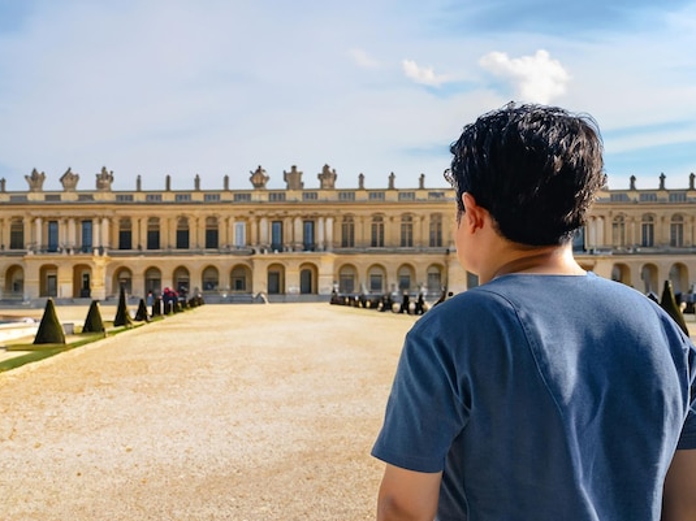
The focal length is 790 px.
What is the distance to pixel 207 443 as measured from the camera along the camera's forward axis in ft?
22.9

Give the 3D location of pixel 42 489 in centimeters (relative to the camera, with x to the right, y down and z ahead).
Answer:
(-213, 159, 546)

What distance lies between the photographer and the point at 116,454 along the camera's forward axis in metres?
6.55

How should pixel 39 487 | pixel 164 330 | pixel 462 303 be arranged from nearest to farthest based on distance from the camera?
pixel 462 303
pixel 39 487
pixel 164 330

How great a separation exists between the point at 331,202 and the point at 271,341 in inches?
1729

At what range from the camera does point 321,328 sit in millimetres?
21895

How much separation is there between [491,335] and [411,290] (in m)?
59.2

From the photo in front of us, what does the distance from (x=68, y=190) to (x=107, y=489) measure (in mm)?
58933

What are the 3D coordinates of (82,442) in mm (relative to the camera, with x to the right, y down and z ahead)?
(-2359, 1619, 6978)

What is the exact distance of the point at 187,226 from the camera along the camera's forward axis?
61.3 m

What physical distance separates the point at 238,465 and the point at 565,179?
198 inches

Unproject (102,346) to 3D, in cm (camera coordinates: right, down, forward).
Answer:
(-530, 185, 1692)

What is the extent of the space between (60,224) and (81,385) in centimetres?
5219

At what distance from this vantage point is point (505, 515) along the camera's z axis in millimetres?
1605

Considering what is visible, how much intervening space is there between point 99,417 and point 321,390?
2961mm

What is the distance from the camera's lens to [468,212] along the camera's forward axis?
1803 mm

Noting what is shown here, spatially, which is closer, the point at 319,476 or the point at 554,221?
the point at 554,221

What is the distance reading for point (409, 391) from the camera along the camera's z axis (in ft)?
5.11

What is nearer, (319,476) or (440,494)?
(440,494)

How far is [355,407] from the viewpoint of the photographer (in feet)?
28.9

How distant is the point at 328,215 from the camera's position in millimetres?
61107

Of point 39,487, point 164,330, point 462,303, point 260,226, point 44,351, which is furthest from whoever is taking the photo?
point 260,226

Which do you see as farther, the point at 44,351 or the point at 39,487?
the point at 44,351
